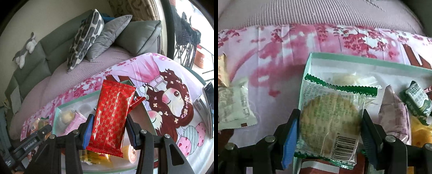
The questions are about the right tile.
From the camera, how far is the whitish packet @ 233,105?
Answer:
Its depth is about 166 mm.
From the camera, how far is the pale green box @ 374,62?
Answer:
Its depth is about 229 mm.
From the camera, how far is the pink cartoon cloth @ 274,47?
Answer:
Its depth is about 244 mm.
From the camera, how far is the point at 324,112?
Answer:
Its depth is about 103 mm.
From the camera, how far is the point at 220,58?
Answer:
Its depth is about 189 mm.
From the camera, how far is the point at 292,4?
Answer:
Its depth is about 327 mm.
